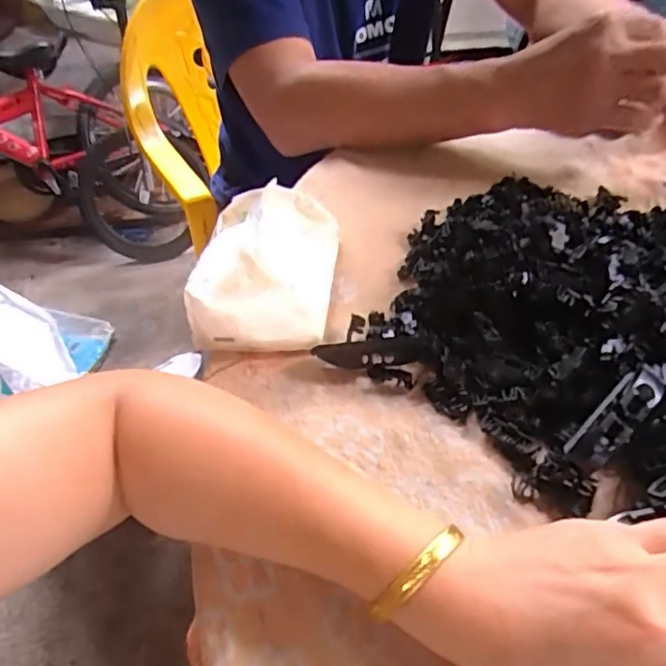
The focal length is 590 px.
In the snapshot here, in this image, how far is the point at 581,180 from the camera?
53.6cm

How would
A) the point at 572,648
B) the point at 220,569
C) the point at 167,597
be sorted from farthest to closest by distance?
the point at 167,597 > the point at 220,569 > the point at 572,648

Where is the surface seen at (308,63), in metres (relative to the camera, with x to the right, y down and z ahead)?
(-0.027, -0.264, 0.605)

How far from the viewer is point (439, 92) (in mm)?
549

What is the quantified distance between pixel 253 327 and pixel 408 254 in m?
0.15

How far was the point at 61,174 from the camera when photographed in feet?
5.03

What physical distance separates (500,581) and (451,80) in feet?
1.46

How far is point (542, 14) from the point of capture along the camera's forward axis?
765 millimetres

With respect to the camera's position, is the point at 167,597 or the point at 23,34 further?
the point at 23,34

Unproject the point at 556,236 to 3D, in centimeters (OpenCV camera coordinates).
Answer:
(15.0, -6.3, 41.3)

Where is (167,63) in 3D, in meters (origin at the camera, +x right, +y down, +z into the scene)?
(-0.318, -0.505, 1.144)

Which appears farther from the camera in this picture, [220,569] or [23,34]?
[23,34]

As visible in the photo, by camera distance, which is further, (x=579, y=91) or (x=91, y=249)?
(x=91, y=249)

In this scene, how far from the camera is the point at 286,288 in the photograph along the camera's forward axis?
38.9 centimetres

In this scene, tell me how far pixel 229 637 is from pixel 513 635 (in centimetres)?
13.4

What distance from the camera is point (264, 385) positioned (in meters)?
0.39

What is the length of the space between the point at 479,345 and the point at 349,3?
54.4 centimetres

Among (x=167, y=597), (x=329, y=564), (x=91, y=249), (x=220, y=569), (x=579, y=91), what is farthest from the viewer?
(x=91, y=249)

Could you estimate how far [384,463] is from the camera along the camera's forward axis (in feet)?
1.11

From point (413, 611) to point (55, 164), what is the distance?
163.8cm

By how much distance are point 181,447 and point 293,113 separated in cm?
42.7

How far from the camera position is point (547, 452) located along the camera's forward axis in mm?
332

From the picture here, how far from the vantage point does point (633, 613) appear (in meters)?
0.21
